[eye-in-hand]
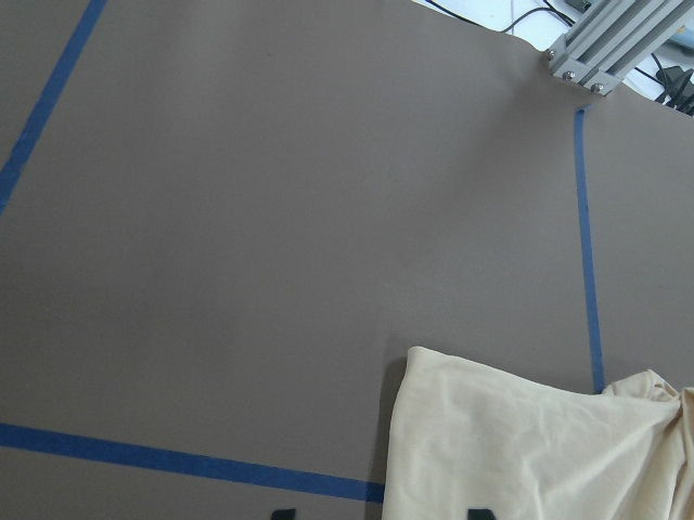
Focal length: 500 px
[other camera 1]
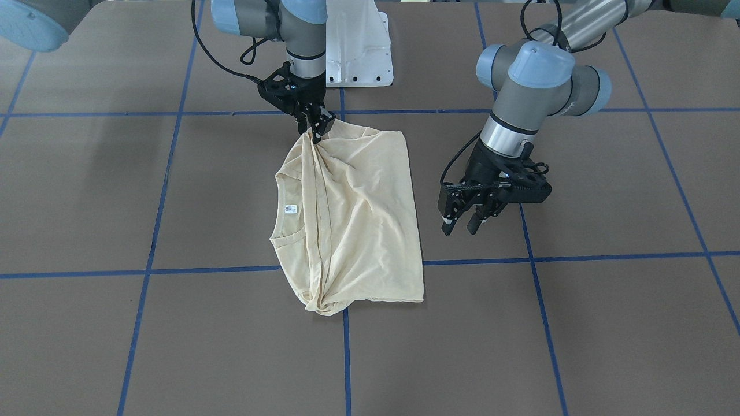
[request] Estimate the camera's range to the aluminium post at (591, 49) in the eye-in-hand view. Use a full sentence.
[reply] Looking through the camera, the aluminium post at (591, 49) in the eye-in-hand view is about 44.0 cm away.
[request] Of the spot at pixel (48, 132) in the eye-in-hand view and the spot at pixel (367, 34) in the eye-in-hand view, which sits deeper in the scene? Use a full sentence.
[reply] Depth comparison of the spot at pixel (48, 132) in the eye-in-hand view and the spot at pixel (367, 34) in the eye-in-hand view: the farther is the spot at pixel (367, 34) in the eye-in-hand view.
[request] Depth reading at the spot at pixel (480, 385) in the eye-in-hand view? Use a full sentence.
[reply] The photo places the spot at pixel (480, 385) in the eye-in-hand view at a depth of 32.3 cm.
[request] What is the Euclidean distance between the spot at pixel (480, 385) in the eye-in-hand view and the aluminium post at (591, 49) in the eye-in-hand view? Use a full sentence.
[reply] The Euclidean distance from the spot at pixel (480, 385) in the eye-in-hand view to the aluminium post at (591, 49) in the eye-in-hand view measures 31.8 cm.
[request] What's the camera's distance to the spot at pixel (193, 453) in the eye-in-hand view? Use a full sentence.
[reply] The spot at pixel (193, 453) in the eye-in-hand view has a depth from the camera of 25.8 cm.
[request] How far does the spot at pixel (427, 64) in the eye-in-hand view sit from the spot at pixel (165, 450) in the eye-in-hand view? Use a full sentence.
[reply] In the real scene, the spot at pixel (165, 450) in the eye-in-hand view and the spot at pixel (427, 64) in the eye-in-hand view are separated by 34.9 cm, point to point.
